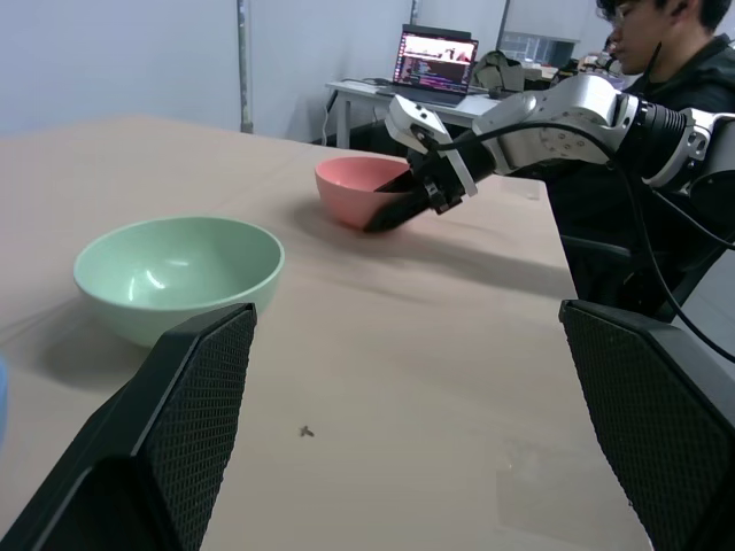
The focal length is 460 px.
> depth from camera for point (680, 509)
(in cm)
6.5
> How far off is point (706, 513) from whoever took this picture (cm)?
6.1
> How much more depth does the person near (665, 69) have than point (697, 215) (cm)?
46.3
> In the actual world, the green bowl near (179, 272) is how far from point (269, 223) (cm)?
14.9
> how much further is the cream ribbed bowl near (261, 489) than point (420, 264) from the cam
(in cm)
not in this picture
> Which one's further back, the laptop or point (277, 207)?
laptop
